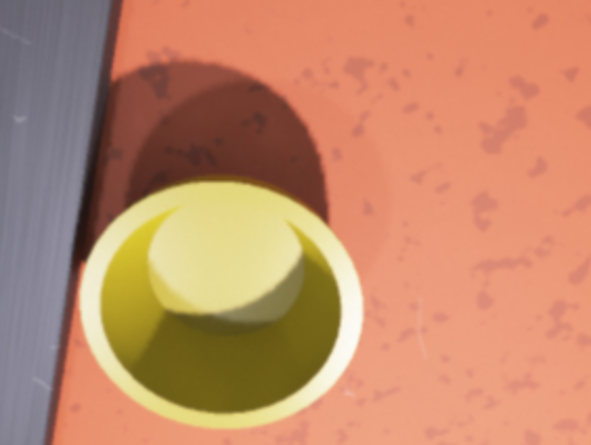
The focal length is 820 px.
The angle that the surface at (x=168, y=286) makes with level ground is 0°.
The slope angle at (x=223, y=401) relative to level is 79°.
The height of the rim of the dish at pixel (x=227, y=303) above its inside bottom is 2.6 cm.
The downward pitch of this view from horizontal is 67°.
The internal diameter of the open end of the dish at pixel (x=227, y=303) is 6.0 cm.
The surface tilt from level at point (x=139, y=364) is 77°.
